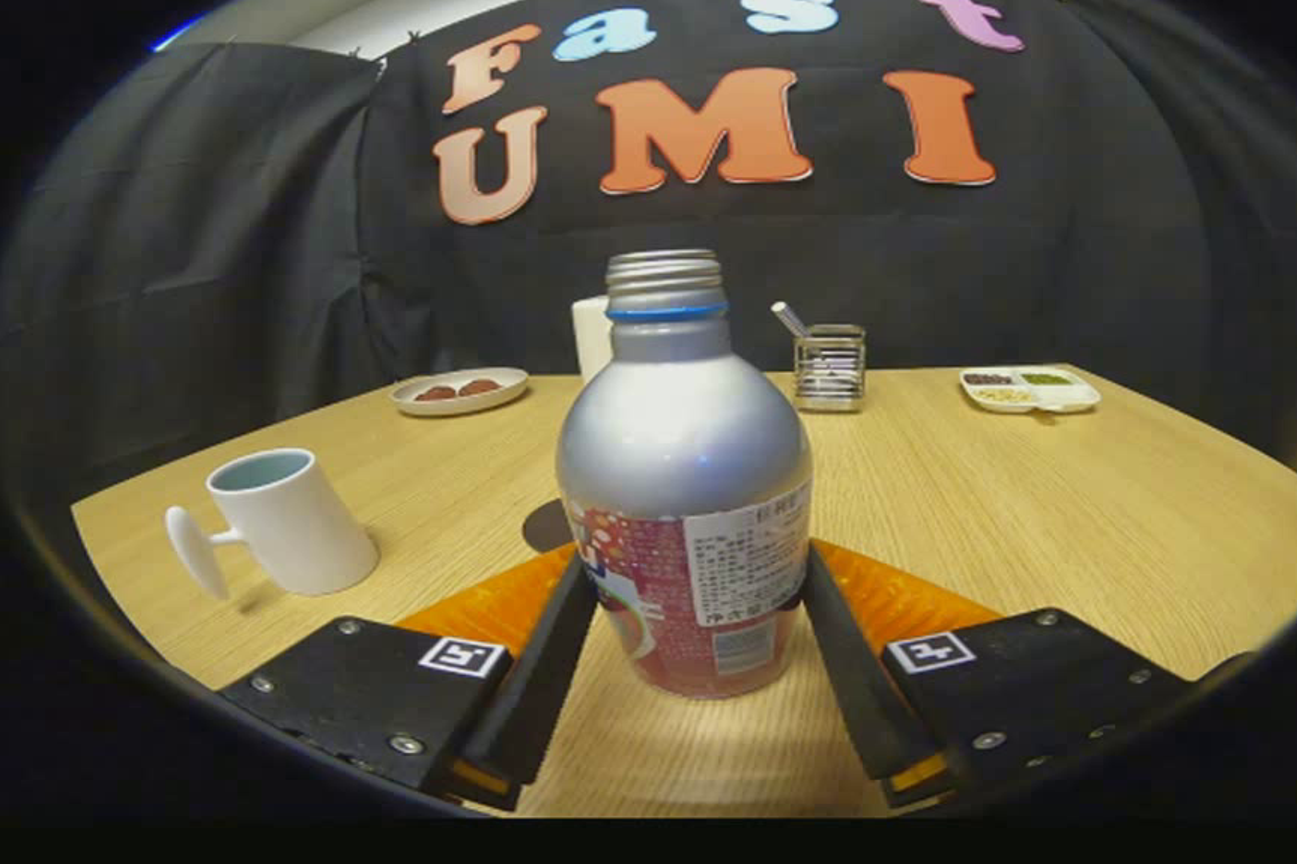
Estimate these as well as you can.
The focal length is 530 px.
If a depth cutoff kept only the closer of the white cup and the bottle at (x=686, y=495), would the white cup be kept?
no
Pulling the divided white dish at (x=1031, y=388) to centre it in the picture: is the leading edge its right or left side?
left
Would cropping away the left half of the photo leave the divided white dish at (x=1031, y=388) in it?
yes
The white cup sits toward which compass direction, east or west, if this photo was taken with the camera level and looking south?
east
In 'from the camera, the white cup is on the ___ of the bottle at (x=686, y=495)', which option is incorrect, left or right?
right
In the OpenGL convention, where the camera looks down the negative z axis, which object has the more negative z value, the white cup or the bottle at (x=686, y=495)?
the white cup
